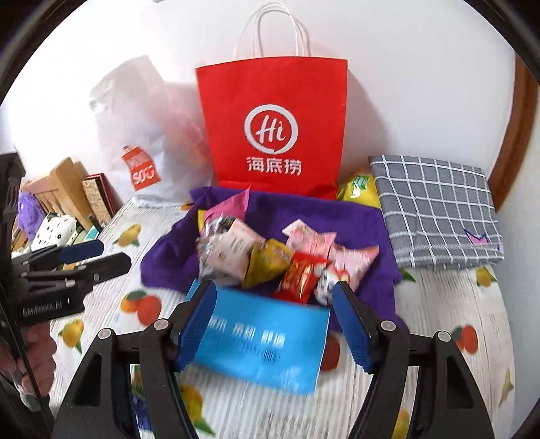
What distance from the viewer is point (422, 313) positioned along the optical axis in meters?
0.225

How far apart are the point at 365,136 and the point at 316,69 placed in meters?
0.201

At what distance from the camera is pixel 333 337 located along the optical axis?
0.726 feet

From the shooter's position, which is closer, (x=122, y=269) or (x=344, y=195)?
(x=122, y=269)

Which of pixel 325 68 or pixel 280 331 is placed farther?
pixel 325 68

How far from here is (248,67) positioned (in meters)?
0.226

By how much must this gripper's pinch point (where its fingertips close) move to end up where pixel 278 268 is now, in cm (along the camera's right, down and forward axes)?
(0.4, 1.3, 13.3)

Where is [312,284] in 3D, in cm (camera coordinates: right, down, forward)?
(4.6, 6.6, 24.2)

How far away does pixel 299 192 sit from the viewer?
36.6 centimetres

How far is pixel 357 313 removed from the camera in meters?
0.080

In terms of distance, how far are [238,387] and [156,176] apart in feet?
1.238

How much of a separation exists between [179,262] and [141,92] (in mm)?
297

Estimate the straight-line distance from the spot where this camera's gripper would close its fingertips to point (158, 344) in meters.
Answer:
0.083

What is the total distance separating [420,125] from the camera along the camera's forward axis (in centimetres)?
31.1

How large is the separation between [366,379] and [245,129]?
0.387 metres

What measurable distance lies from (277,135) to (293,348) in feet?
0.936

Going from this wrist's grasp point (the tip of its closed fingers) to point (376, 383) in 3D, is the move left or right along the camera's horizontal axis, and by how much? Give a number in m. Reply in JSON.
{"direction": "right", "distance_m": 0.030}

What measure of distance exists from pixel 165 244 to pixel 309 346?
25.1 cm

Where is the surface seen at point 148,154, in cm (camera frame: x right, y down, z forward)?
(-23.4, -13.9, 31.6)

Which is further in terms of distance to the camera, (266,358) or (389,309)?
(389,309)

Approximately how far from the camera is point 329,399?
166 mm

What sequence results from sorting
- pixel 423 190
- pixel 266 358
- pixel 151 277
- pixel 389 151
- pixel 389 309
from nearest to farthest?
pixel 266 358, pixel 389 309, pixel 151 277, pixel 423 190, pixel 389 151

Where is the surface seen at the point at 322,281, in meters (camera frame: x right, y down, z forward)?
(0.057, 0.063, 0.241)

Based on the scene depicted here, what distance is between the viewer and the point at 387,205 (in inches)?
12.38

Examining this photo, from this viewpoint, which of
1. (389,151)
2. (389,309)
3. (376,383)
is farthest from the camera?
(389,151)

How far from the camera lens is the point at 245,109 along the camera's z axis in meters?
0.276

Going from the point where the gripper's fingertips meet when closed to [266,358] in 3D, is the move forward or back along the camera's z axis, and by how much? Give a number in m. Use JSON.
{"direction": "forward", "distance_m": 0.030}
